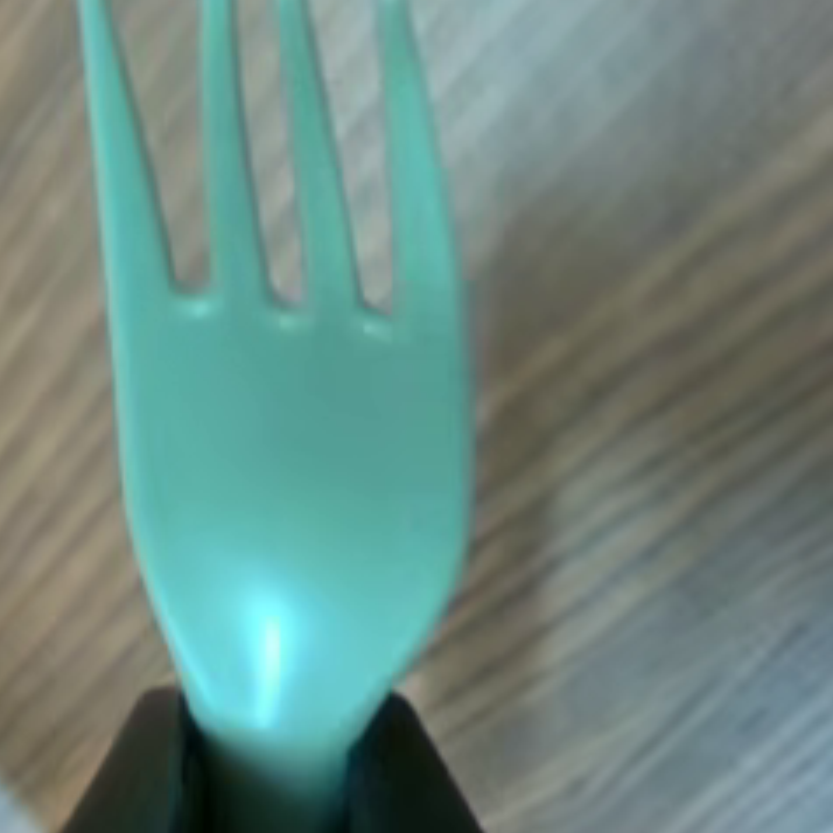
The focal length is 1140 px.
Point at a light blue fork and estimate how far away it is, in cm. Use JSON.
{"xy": [292, 404], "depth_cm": 8.3}
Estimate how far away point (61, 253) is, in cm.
24.9
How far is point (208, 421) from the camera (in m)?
0.083
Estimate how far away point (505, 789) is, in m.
0.240
